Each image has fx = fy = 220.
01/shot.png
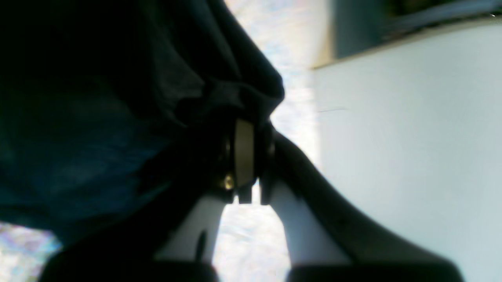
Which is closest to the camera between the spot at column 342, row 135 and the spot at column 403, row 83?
Of the spot at column 403, row 83 and the spot at column 342, row 135, the one nearer the lens is the spot at column 403, row 83.
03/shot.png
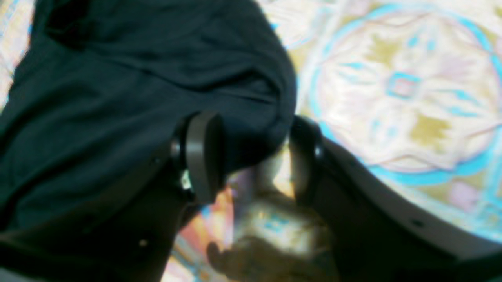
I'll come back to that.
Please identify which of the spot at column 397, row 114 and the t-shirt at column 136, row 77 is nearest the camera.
Of the spot at column 397, row 114 and the t-shirt at column 136, row 77, the one in front from the camera's view is the spot at column 397, row 114.
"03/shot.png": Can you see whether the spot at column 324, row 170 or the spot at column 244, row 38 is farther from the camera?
Checking the spot at column 324, row 170 against the spot at column 244, row 38, the farther from the camera turns out to be the spot at column 244, row 38.
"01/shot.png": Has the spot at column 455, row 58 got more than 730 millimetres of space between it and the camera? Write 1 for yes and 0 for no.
0
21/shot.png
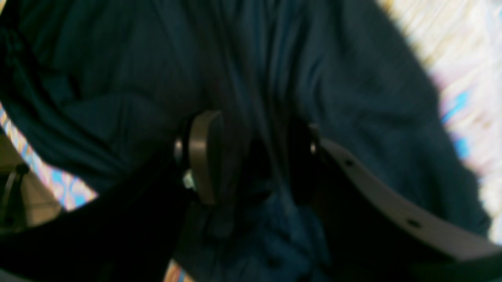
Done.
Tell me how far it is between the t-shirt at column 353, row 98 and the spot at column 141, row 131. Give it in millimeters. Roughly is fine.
Between the t-shirt at column 353, row 98 and the spot at column 141, row 131, the distance is 197 millimetres.
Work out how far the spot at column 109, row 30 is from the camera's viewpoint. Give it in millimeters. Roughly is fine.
The camera depth at the spot at column 109, row 30 is 220 millimetres.
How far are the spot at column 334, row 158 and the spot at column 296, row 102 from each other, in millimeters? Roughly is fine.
The 3D distance between the spot at column 334, row 158 and the spot at column 296, row 102 comes to 112 millimetres.
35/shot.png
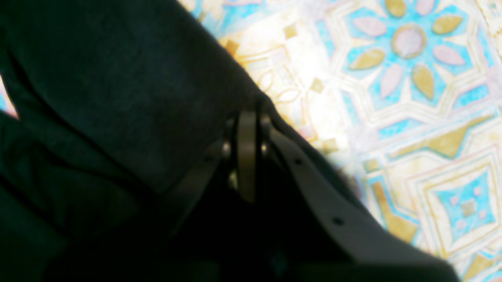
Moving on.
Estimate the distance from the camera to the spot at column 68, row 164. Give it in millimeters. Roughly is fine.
Relative to the camera, the spot at column 68, row 164 sits at a depth of 127 millimetres.
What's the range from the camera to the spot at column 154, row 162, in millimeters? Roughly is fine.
In camera coordinates, the spot at column 154, row 162 has a depth of 123 millimetres.
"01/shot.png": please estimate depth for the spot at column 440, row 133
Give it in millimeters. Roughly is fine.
The spot at column 440, row 133 has a depth from the camera of 367 millimetres.
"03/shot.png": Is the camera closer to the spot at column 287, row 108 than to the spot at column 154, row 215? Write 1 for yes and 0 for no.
0
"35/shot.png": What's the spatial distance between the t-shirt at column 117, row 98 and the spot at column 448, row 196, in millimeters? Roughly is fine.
The distance separating the t-shirt at column 117, row 98 and the spot at column 448, row 196 is roughly 203 millimetres.
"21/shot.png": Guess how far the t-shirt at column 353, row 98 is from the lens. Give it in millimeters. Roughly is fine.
The t-shirt at column 353, row 98 lies at roughly 173 millimetres from the camera.
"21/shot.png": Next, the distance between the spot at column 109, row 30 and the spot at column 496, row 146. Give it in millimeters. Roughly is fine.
Measured point to point, the spot at column 109, row 30 and the spot at column 496, row 146 are 351 millimetres apart.
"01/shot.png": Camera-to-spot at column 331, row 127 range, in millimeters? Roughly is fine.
Seen from the camera, the spot at column 331, row 127 lies at a depth of 501 millimetres.
